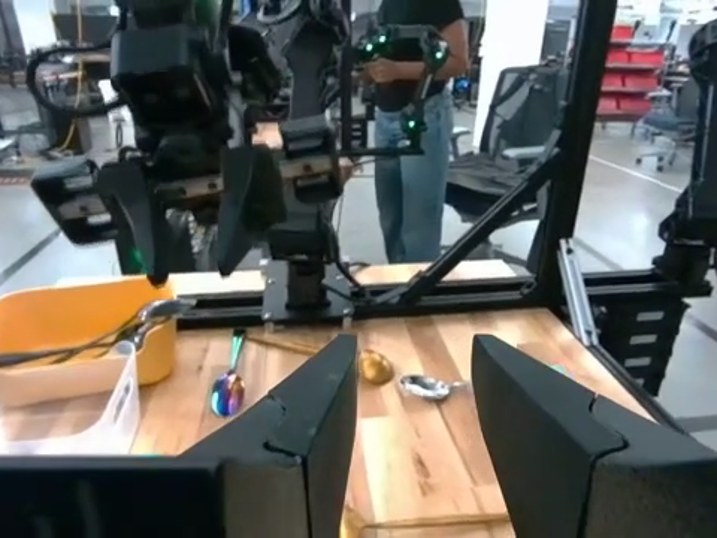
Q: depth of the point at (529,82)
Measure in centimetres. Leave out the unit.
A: 238.5
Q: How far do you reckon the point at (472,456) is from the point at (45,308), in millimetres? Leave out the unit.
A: 532
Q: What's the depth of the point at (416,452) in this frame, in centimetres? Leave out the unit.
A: 46.7
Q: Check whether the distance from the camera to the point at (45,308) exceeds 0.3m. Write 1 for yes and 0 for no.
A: 1
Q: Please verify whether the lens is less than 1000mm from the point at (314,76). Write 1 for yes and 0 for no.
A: 1
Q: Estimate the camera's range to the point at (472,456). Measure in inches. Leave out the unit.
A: 18.1
